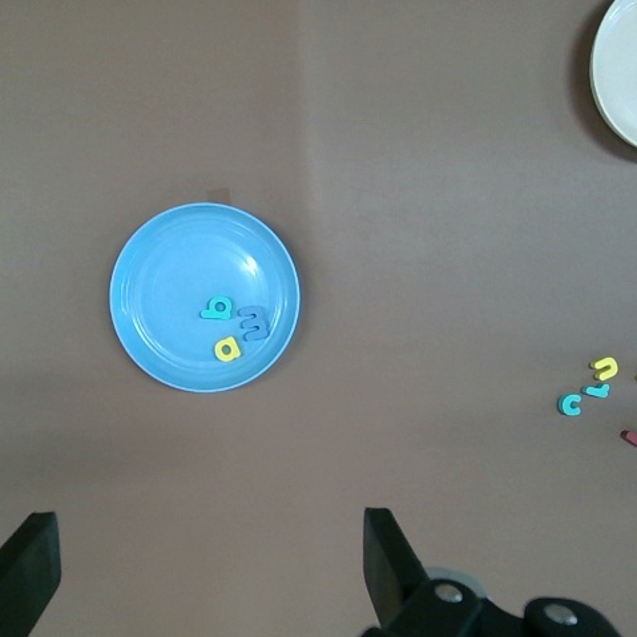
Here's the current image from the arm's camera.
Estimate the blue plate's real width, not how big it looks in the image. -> 198 millimetres
